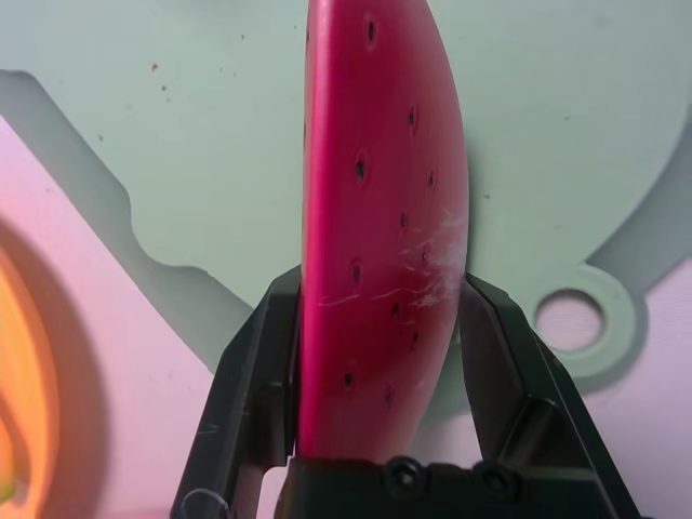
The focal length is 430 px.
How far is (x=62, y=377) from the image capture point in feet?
0.603

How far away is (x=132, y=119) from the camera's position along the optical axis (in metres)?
0.162

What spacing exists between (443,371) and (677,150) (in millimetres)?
89

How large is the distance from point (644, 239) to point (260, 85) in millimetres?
128

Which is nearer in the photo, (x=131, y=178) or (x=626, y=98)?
(x=626, y=98)

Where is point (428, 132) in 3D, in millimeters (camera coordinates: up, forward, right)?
(26, 84, 17)

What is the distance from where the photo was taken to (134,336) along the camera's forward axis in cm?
17.1

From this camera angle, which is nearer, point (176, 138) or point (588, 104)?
point (588, 104)

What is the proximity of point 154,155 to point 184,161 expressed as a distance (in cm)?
1.3

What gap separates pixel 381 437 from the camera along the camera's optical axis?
9.4 centimetres

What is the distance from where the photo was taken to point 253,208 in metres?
0.152

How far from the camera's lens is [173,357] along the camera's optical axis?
6.56 inches

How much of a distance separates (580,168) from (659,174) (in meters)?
0.020

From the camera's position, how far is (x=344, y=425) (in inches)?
3.23

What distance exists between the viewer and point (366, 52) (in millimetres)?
66

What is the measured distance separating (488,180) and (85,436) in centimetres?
19.2

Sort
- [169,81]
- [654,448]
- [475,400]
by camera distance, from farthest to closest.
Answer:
[169,81] → [654,448] → [475,400]

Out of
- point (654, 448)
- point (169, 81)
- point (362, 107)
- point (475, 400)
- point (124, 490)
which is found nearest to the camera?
point (362, 107)

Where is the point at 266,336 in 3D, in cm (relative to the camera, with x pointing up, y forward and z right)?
(-1.5, 8.6, -1.6)

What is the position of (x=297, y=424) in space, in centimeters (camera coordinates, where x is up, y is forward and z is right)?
(-3.0, 8.0, -0.9)

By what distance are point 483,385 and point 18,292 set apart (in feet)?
0.561

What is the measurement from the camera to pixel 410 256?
0.287 ft
